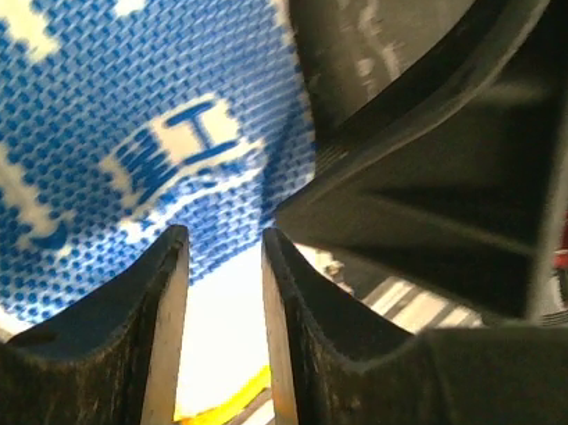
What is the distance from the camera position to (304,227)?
0.17 m

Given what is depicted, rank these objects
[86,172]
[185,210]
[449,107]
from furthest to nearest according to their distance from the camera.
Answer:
[185,210], [86,172], [449,107]

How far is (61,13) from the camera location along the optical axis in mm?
133

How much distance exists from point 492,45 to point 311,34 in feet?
0.29

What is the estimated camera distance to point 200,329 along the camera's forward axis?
185 mm

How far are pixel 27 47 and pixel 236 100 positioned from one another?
64mm

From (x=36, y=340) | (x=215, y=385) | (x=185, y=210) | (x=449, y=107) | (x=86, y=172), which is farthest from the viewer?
(x=215, y=385)

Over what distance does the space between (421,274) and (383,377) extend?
0.12 m

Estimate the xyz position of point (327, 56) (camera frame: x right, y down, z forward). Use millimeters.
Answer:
(16, -60, 206)

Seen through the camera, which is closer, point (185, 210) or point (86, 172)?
point (86, 172)

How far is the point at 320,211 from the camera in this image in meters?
0.17

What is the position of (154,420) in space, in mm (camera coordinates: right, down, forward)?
(-20, 32, 85)

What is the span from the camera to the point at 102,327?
0.08 m

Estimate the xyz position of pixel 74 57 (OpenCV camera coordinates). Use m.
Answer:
(-0.056, -0.041, 0.138)

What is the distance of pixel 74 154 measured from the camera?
0.14 m

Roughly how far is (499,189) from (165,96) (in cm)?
9.5

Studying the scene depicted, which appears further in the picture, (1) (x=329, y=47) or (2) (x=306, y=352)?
(1) (x=329, y=47)

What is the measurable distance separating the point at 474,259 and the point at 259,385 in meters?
0.09

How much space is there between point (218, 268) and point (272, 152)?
4.3 cm

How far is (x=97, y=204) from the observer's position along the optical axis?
154 millimetres

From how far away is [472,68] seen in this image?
4.97 inches

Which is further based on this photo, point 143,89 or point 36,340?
point 143,89

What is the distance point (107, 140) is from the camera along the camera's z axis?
150 millimetres
